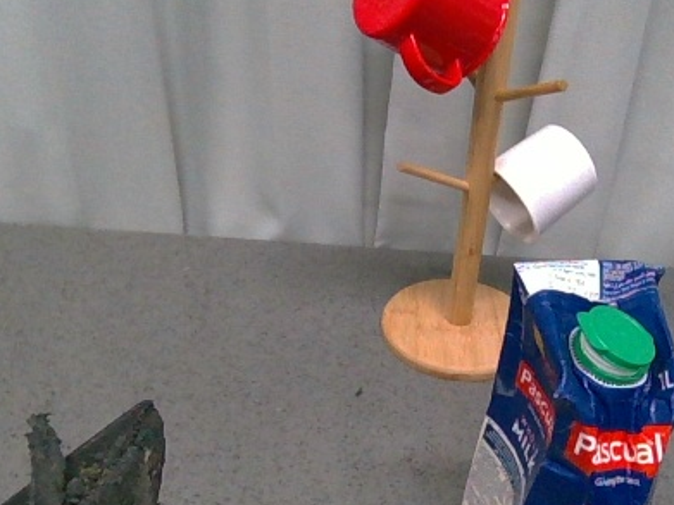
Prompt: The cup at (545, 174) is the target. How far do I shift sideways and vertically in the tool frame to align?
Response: 11 cm right / 11 cm down.

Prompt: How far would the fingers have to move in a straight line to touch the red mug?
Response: 34 cm.

